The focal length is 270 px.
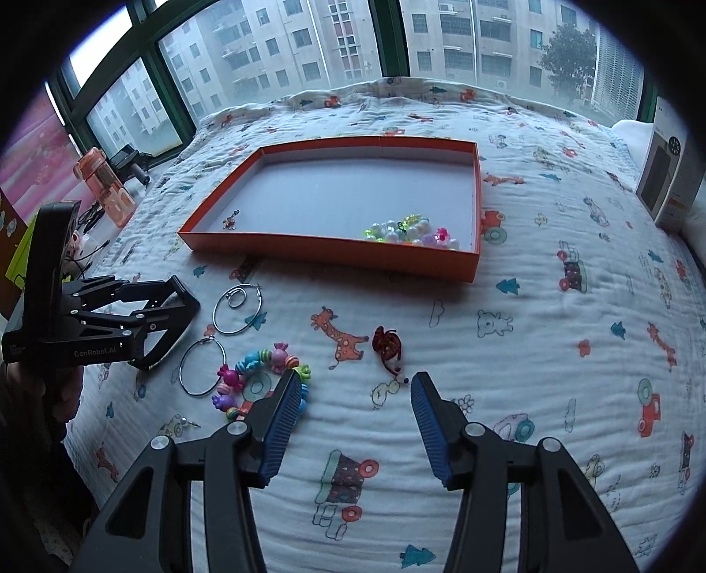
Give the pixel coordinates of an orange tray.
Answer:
(336,251)

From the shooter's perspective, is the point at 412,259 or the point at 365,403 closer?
the point at 365,403

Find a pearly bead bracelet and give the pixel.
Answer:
(411,234)

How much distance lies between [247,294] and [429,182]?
210 mm

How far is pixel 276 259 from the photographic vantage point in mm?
234

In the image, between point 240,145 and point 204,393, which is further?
point 240,145

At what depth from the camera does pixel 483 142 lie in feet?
0.978

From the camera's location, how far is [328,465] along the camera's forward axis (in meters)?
0.136

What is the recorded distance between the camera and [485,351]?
15.7cm

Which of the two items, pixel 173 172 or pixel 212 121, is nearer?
pixel 173 172

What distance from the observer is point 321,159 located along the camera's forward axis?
32.7 cm

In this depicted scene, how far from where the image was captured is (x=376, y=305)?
190 millimetres

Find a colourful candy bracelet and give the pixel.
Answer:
[260,379]

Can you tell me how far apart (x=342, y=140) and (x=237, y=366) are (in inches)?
11.51

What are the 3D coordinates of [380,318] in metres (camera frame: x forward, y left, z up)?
(0.184, -0.018, -0.009)

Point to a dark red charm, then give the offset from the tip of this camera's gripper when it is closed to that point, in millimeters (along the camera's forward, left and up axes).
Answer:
(386, 342), offset (37, -19, 13)

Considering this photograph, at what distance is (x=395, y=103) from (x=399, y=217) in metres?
0.336

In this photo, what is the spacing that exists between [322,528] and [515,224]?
27.8cm

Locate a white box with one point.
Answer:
[671,176]

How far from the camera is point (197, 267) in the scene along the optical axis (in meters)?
0.255

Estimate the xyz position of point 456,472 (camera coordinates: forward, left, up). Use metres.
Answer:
(0.061, -0.028, -0.047)

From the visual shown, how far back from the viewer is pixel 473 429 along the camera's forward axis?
0.072 meters

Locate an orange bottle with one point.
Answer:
[106,185]
